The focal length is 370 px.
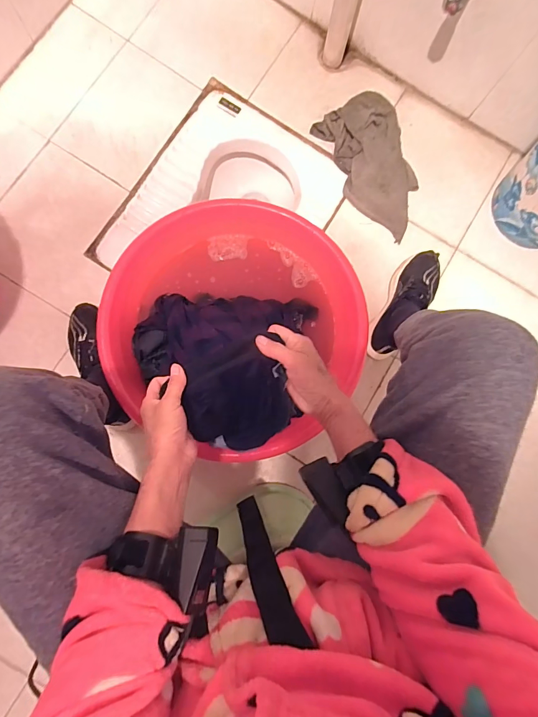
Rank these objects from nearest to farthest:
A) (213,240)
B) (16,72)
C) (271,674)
(271,674), (213,240), (16,72)

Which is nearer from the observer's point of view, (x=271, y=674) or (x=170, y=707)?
(x=271, y=674)

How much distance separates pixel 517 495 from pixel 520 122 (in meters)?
0.855

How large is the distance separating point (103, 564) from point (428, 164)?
103.1 cm

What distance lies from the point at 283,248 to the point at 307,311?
142 mm

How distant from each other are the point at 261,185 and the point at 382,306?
0.525 metres

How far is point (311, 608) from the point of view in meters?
0.320

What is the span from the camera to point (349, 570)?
0.387 m

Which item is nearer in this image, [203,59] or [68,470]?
[68,470]

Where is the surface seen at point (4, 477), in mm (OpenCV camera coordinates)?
(-203, 91, 281)

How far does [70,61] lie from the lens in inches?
33.57

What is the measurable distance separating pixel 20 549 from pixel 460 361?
0.426 m

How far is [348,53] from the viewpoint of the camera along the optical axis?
932mm

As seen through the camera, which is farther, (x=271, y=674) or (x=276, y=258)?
(x=276, y=258)

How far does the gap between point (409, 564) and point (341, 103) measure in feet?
3.295

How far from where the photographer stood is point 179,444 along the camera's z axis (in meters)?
0.397

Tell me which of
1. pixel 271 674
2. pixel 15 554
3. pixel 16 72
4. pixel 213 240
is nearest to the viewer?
pixel 271 674

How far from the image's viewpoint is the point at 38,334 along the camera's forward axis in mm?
780

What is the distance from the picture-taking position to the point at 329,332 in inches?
29.71

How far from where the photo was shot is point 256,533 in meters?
0.501

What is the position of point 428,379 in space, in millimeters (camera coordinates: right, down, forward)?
(171, 22, 391)

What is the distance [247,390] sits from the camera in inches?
19.09

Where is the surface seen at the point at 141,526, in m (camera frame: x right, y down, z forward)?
(-0.122, 0.162, 0.352)
